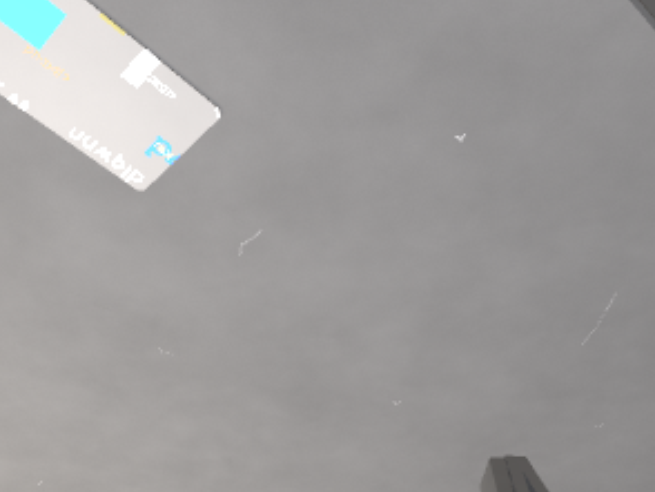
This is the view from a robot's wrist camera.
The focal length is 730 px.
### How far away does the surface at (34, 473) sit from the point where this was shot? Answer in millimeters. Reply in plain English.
From where the picture was taken, the surface at (34, 473) is about 456 millimeters away.

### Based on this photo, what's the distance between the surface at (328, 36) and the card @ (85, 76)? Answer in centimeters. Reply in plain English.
The 3D distance between the surface at (328, 36) and the card @ (85, 76) comes to 9.1 centimeters.

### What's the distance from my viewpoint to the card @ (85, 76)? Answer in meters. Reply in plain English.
In camera coordinates, the card @ (85, 76) has a depth of 0.275 meters.

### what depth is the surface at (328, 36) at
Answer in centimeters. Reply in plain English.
Seen from the camera, the surface at (328, 36) lies at a depth of 26.9 centimeters.

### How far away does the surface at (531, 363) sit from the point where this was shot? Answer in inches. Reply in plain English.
The surface at (531, 363) is at a depth of 15.4 inches.

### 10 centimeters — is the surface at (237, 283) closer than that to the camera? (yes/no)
no

